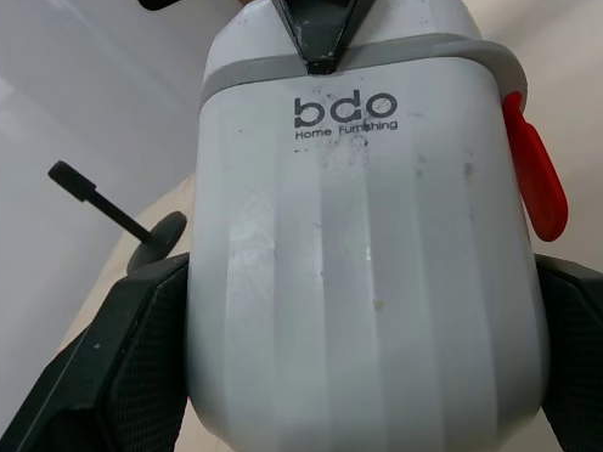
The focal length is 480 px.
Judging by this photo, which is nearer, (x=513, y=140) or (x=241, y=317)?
(x=241, y=317)

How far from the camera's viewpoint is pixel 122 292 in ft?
0.251

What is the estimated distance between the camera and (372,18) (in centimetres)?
9.1

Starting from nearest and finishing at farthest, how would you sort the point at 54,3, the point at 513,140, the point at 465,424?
the point at 465,424 → the point at 513,140 → the point at 54,3

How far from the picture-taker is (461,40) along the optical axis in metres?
0.089

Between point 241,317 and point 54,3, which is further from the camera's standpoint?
point 54,3

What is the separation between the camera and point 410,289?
6.8 cm

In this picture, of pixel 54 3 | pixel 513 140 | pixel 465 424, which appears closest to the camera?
pixel 465 424

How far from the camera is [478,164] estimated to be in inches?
3.02

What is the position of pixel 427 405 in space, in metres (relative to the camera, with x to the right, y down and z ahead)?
(0.017, 0.024, 0.064)

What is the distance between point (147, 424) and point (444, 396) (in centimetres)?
4.2

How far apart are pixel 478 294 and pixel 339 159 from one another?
0.030 meters

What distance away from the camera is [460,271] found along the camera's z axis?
6.9 cm

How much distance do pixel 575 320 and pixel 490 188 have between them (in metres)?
0.024

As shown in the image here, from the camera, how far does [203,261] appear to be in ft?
0.263

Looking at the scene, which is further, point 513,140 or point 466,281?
point 513,140

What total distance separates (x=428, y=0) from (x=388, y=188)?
43mm

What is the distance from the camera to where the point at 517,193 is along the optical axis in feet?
0.264

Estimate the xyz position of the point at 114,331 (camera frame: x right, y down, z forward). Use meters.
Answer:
(-0.026, 0.015, 0.067)

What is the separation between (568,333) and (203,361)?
0.188ft

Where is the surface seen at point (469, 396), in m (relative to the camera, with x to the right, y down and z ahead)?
(0.023, 0.023, 0.064)

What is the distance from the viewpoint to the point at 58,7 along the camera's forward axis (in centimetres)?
88.9

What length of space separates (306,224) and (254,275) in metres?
0.011
